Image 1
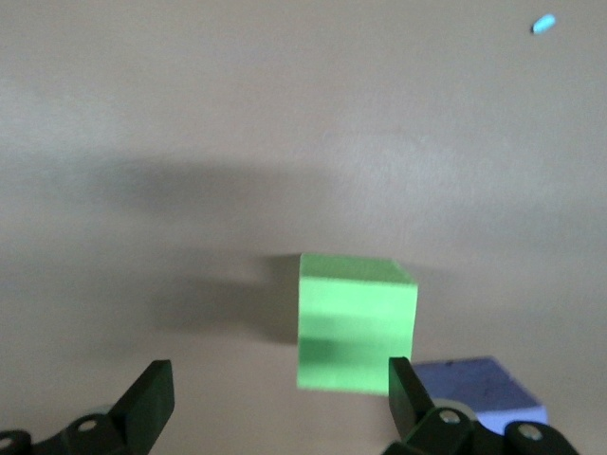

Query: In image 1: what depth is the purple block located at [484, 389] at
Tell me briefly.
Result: Maybe 21.8 centimeters.
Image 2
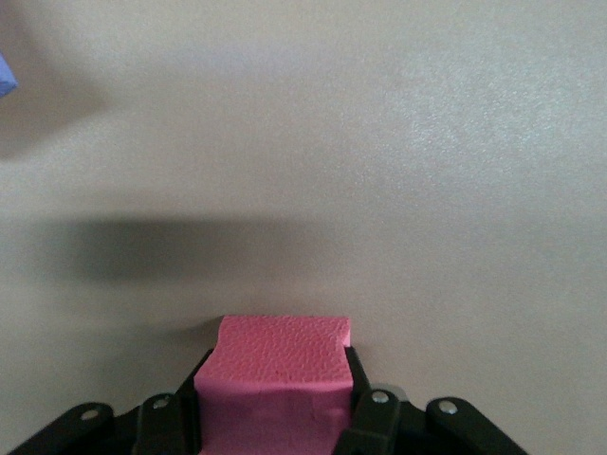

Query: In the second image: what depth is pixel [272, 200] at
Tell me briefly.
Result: Roughly 16.6 centimeters.
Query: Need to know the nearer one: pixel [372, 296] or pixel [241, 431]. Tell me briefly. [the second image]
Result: Pixel [241, 431], I think.
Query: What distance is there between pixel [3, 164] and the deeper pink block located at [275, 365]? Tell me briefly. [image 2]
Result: approx 15.8 centimeters
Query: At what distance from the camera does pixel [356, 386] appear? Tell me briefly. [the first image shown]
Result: Approximately 19.0 centimeters.
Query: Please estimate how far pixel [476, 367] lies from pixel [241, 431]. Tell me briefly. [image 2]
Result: Around 11.6 centimeters.
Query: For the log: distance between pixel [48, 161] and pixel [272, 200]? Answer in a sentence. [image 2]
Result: It comes to 10.6 centimeters.
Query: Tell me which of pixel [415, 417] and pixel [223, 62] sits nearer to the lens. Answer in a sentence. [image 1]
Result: That would be pixel [415, 417].
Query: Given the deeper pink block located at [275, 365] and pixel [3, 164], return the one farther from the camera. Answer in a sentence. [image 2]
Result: I think pixel [3, 164].
